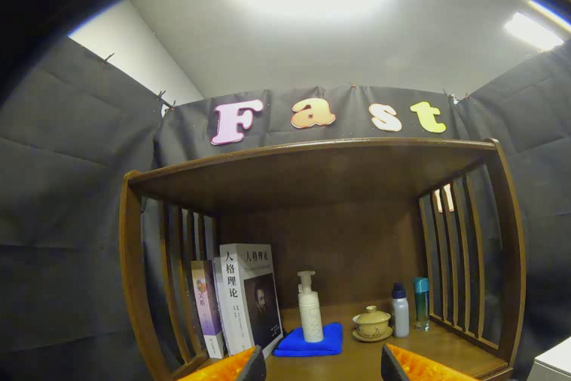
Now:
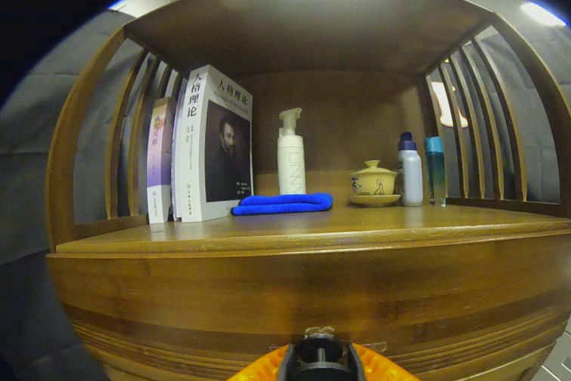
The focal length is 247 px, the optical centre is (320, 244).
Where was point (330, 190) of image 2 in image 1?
[339, 320]
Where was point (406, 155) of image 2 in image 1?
[397, 303]
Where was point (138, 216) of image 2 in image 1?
[203, 354]
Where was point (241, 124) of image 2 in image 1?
[267, 282]
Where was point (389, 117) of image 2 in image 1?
[386, 249]
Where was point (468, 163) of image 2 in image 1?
[447, 294]
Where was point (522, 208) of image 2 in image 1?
[476, 343]
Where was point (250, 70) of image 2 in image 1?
[263, 208]
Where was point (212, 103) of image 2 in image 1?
[246, 280]
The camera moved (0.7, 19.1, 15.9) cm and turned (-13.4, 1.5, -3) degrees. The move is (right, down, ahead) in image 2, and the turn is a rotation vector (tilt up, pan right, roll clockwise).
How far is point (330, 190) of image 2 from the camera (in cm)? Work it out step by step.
In image 1: (339, 320)
Lens distortion: too large to triangulate
Estimated depth ≈ 47.8 cm
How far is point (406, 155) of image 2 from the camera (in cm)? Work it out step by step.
In image 1: (397, 303)
Lens distortion: too large to triangulate
Estimated depth ≈ 35.0 cm
